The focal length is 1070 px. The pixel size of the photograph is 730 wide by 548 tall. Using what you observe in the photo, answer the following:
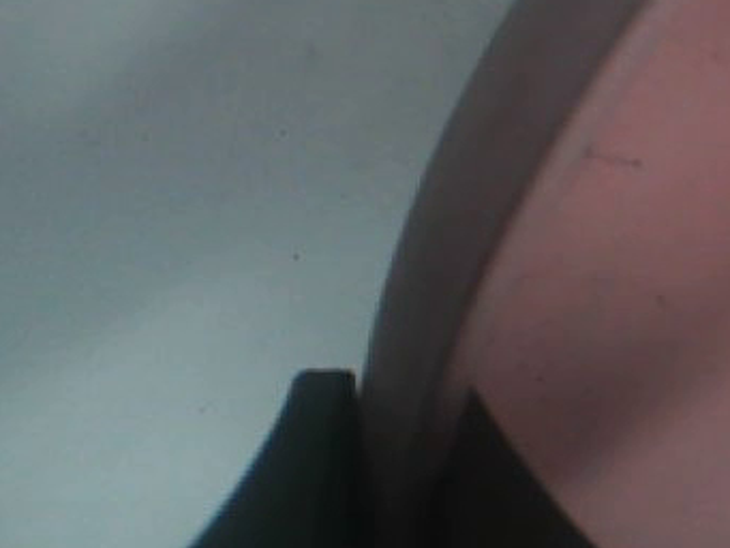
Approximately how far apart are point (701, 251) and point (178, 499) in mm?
188

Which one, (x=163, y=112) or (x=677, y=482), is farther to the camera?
(x=163, y=112)

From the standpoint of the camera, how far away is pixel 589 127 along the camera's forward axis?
0.075 meters

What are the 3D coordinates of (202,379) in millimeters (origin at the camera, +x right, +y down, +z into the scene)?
(-39, 25, 260)

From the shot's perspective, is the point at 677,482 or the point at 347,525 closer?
the point at 347,525

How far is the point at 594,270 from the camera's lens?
0.113m

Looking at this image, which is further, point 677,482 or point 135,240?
point 135,240

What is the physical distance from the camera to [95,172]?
216 mm

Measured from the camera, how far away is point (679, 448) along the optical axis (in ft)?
0.431

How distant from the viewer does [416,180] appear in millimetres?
266

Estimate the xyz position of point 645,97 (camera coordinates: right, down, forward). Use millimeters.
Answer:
(28, -17, 105)

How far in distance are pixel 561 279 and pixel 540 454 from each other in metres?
0.022

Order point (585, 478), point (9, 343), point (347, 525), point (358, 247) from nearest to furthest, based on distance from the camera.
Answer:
1. point (347, 525)
2. point (585, 478)
3. point (9, 343)
4. point (358, 247)

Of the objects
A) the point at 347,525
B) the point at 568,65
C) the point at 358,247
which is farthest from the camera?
the point at 358,247

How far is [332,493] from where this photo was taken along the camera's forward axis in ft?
0.303

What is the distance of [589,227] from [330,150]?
0.465 ft

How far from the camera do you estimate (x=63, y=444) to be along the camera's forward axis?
9.73 inches

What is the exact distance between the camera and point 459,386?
0.089m

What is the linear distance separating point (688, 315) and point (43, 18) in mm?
131

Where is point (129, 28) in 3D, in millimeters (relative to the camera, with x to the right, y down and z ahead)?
(-46, -47, 204)

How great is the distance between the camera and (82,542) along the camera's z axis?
0.266 meters

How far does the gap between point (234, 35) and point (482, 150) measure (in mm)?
142

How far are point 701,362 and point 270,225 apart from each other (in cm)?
13.7
